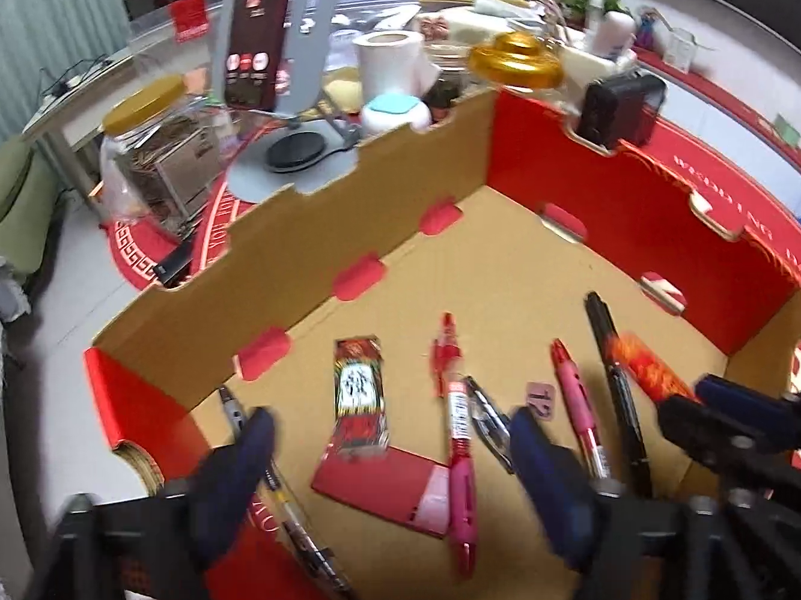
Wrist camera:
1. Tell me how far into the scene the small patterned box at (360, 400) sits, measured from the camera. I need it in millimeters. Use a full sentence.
The camera sees the small patterned box at (360, 400) at a depth of 174 millimeters.
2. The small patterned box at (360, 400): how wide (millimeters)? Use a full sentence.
Edge to edge, the small patterned box at (360, 400) spans 24 millimeters.
